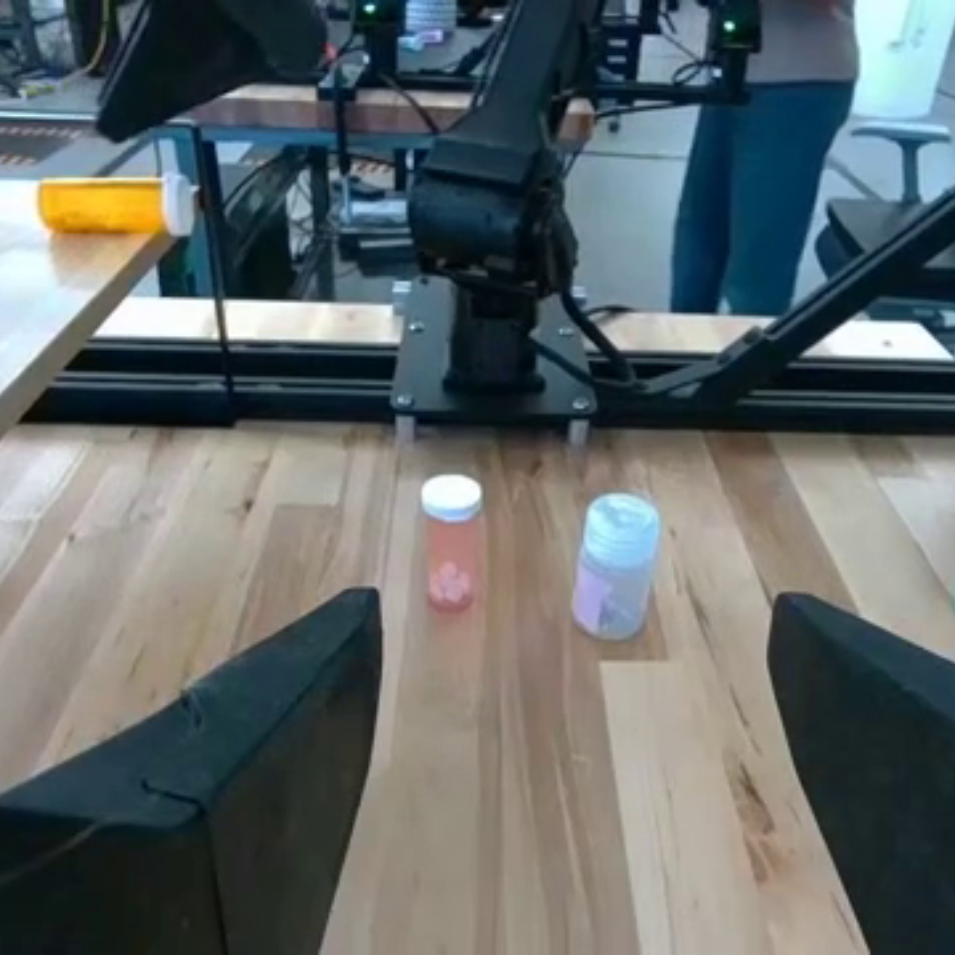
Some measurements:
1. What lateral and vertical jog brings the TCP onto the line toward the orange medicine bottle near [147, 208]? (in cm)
I'd say 18.3 centimetres left and 4.0 centimetres up.
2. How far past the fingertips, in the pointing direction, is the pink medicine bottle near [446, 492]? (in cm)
25.9 centimetres ahead.
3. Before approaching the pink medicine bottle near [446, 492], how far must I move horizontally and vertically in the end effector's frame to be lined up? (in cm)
It's 4.1 centimetres left and 7.7 centimetres down in the gripper's frame.
